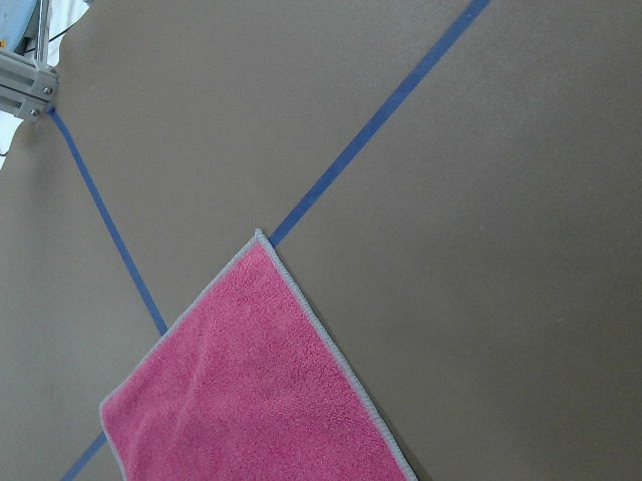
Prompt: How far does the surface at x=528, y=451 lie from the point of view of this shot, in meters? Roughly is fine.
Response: 0.24 m

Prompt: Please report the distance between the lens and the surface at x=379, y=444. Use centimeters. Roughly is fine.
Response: 28 cm

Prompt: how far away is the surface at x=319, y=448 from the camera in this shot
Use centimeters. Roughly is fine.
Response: 30 cm

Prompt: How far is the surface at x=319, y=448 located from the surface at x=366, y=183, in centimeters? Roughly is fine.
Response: 18 cm

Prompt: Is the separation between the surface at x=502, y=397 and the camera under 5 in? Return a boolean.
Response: false

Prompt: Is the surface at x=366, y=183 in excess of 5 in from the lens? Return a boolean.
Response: true

